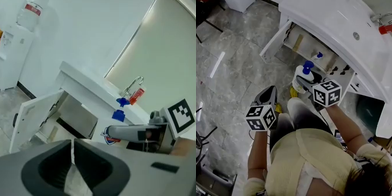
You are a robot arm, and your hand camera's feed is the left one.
Query: Tell me the distance between the camera and the spot at pixel column 33, row 141.
[A] 24.6 cm
[B] 40.1 cm
[C] 15.1 cm
[D] 65.2 cm
Result: D
Query: Relative to the camera, is the spot at pixel column 87, row 35 nearer than the spot at pixel column 115, row 139?
[A] Yes
[B] No
Result: B
Query: whether the spot at pixel column 102, row 125 is farther from the viewer than the spot at pixel column 83, row 107
[A] Yes
[B] No
Result: B
